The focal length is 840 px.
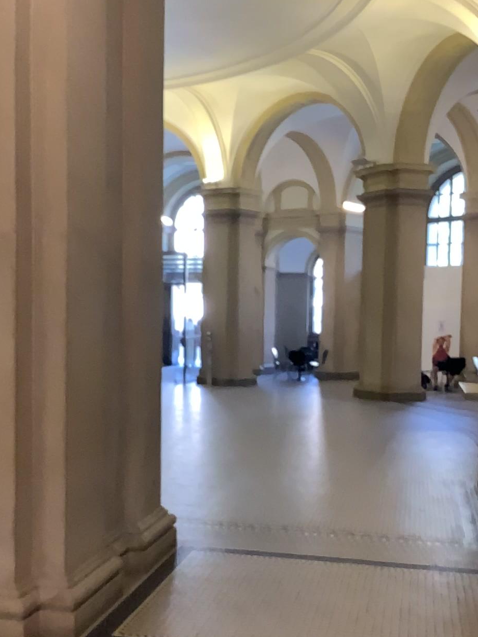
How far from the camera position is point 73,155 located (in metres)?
4.22

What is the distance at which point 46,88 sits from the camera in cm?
414

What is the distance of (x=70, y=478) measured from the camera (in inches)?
174

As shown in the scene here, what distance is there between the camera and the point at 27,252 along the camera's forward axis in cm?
409

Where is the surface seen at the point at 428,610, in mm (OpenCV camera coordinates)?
(1016, 1566, 4442)

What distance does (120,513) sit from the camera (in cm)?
489

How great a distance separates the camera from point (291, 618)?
4.29 metres

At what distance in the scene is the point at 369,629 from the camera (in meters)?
4.17

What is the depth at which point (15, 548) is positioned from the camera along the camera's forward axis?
4072 millimetres

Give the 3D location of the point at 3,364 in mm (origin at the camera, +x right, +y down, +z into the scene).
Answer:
(-1122, 223, 3960)

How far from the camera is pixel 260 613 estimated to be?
170 inches

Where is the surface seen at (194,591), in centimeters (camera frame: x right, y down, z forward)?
(-25, 153, 464)
